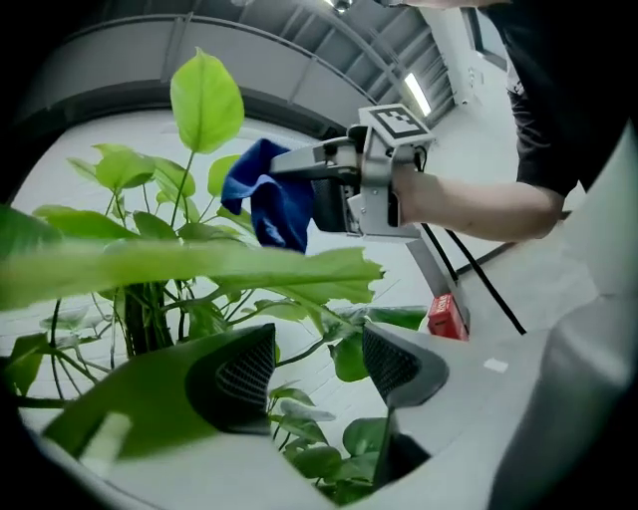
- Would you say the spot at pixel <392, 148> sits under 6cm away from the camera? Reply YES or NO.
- NO
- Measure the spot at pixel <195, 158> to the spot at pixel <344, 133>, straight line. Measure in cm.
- 229cm
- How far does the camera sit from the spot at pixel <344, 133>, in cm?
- 211cm
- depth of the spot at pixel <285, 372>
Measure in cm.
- 48cm
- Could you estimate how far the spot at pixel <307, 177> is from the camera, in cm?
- 16cm
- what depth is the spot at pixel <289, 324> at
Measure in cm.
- 59cm
